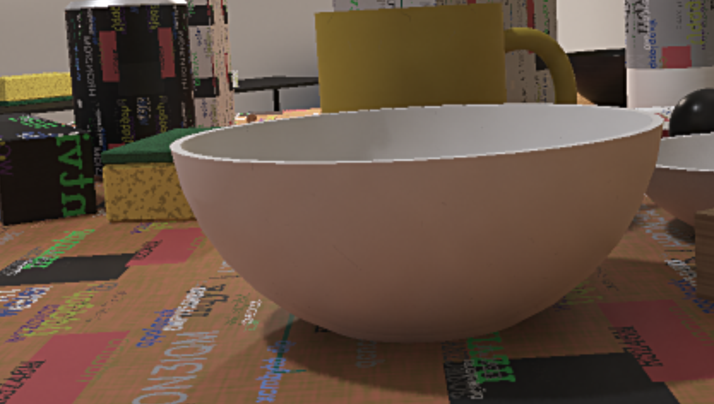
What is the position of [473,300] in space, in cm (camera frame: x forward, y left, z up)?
(29.5, -3.1, -2.6)

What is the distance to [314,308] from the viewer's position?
0.31 m

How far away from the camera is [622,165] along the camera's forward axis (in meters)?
0.29

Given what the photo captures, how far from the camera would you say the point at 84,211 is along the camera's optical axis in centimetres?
57.1

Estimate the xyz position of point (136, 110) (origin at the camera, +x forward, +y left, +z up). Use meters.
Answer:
(0.673, 0.132, 0.055)

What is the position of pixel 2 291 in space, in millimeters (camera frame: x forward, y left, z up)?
(416, 129, -33)

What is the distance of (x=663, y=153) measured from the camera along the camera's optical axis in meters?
0.48

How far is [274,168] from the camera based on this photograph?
0.920 feet

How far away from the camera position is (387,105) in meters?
0.44

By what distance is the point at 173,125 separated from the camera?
0.69 m

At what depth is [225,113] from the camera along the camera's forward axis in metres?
0.84

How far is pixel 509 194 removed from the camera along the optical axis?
0.28 metres
